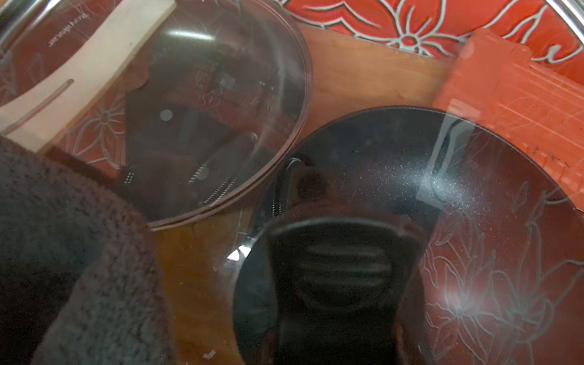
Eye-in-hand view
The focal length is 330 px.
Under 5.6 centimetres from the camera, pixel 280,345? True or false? False
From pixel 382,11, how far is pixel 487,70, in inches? 7.6 inches
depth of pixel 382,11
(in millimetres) Estimated at 494 millimetres.
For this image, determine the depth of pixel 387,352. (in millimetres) 79 millimetres.
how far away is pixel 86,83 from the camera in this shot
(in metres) 0.269 metres from the camera.
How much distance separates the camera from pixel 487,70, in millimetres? 394 millimetres or so.
